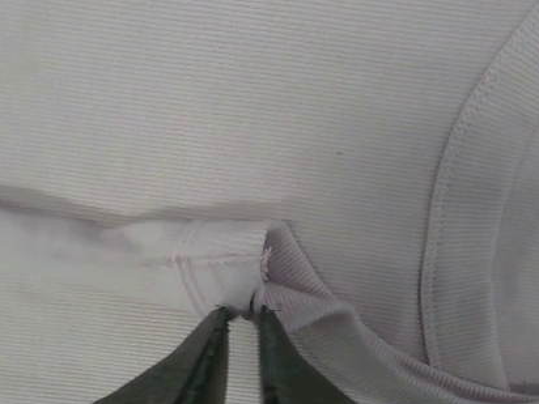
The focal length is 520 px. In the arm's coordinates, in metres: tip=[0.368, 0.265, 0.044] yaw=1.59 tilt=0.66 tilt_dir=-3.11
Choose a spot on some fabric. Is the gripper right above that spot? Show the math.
Fabric: pixel (402, 147)
Where the gripper would land: (244, 305)
Error right in the image ≈ 0.051 m
Error up in the image ≈ 0.050 m
Image right, in the arm's axes = (cos(yaw), sin(yaw)) = (cos(1.59), sin(1.59)) = (-0.019, 1.000)
Image up, in the arm's axes = (-sin(yaw), cos(yaw)) = (-1.000, -0.019)
Move = error right × image right + error up × image up = 0.051 × (-0.019, 1.000) + 0.050 × (-1.000, -0.019) = (-0.051, 0.050) m
Target = tip + move = (0.368, 0.265) + (-0.051, 0.050) = (0.317, 0.315) m
Length of the move = √((-0.051)² + 0.050²) = 0.071 m
Lined up (within 0.02 m)? 0.071 ≥ 0.02, so no
